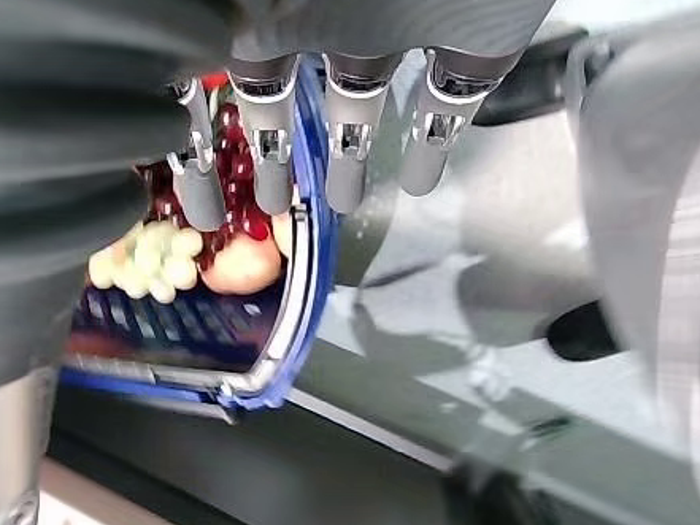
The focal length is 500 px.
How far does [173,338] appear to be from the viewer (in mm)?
437

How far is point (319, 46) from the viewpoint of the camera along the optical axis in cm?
9.6

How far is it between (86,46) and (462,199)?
2.092ft

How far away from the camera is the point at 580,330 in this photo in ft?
2.174

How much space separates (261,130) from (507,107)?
20.17 inches

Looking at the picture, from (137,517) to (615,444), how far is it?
637mm

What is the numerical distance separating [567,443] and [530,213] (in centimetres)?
33.7

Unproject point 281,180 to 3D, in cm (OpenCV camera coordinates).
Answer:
(-2.3, -2.7, 17.1)

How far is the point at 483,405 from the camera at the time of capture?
0.735 meters

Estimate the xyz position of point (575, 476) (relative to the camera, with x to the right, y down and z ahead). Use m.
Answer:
(0.326, 0.313, 0.735)

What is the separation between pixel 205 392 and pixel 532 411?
19.96 inches

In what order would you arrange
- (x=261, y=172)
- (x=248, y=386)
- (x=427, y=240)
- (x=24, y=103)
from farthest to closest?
(x=427, y=240), (x=248, y=386), (x=261, y=172), (x=24, y=103)

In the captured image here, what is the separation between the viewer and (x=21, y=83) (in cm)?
4.4

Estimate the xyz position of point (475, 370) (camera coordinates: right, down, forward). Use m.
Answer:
(0.178, 0.155, 0.723)

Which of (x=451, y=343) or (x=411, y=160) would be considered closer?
(x=411, y=160)

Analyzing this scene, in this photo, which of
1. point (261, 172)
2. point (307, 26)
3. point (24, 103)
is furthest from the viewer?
point (261, 172)

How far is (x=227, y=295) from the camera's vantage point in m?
0.459

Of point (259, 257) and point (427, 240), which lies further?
point (427, 240)

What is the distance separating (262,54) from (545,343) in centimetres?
66.8

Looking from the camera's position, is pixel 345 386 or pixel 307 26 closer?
pixel 307 26

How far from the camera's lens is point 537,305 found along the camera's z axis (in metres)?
0.678

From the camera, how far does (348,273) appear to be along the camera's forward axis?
2.365 feet

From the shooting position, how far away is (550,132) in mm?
622
